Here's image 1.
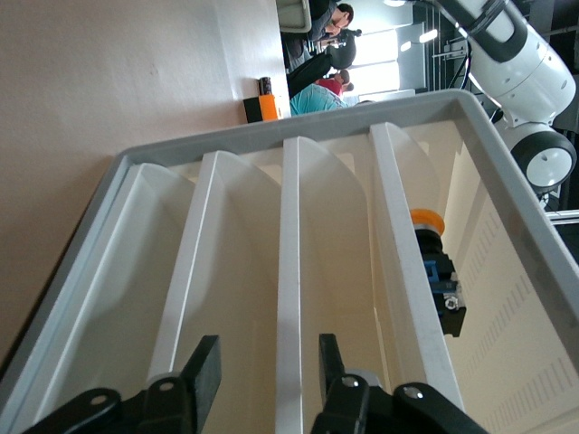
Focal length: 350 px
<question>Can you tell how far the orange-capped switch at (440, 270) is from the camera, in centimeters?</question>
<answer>~20.6 centimetres.</answer>
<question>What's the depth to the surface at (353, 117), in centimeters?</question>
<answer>~26.4 centimetres.</answer>
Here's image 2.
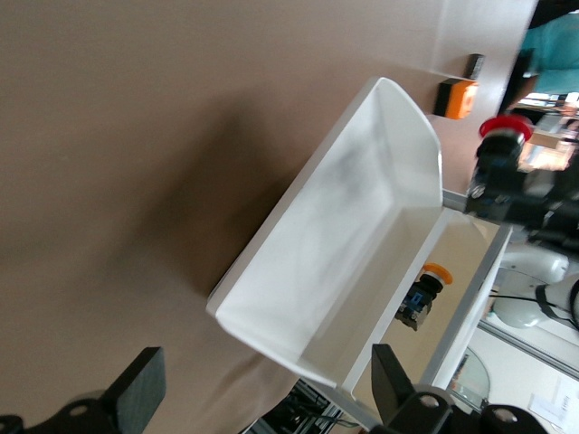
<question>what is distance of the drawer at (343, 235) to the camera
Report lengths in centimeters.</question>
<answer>~39.9 centimetres.</answer>
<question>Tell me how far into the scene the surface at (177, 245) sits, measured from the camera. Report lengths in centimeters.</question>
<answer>~40.7 centimetres.</answer>
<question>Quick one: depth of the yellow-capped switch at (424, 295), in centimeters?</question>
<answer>~41.0 centimetres.</answer>
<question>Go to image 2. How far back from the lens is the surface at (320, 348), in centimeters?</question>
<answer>~40.5 centimetres.</answer>
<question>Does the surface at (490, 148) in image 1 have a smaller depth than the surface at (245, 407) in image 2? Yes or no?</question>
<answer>Yes.</answer>
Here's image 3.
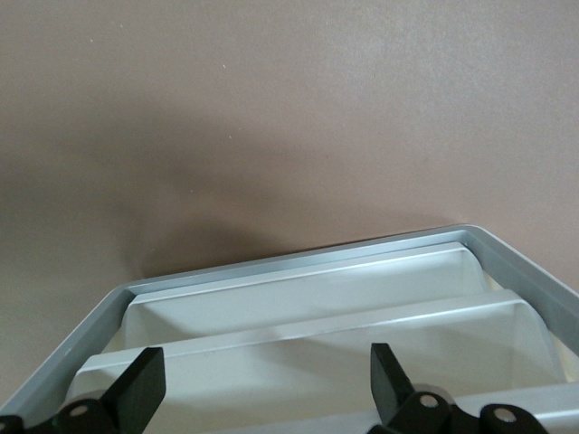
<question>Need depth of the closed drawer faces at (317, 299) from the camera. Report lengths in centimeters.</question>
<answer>~25.6 centimetres.</answer>
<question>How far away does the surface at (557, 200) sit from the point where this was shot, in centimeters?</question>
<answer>~25.4 centimetres.</answer>
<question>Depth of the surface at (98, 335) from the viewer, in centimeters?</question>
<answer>~22.6 centimetres.</answer>
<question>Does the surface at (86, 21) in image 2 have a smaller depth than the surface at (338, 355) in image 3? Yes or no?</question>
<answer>No.</answer>
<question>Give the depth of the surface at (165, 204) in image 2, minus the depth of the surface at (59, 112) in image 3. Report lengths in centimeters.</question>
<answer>13.2 centimetres.</answer>
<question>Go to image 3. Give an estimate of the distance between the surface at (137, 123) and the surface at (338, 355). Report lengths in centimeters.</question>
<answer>~20.0 centimetres.</answer>
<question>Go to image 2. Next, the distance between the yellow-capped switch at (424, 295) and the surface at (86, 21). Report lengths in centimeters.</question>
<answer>~41.6 centimetres.</answer>
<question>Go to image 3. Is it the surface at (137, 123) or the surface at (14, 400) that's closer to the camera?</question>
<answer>The surface at (14, 400).</answer>
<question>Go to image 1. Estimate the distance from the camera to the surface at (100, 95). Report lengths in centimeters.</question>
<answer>~28.4 centimetres.</answer>
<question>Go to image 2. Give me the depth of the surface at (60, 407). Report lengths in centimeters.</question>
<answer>~36.7 centimetres.</answer>
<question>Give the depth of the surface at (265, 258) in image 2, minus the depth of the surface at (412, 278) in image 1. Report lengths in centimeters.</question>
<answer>11.8 centimetres.</answer>
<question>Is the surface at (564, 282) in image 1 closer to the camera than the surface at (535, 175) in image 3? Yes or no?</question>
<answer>Yes.</answer>
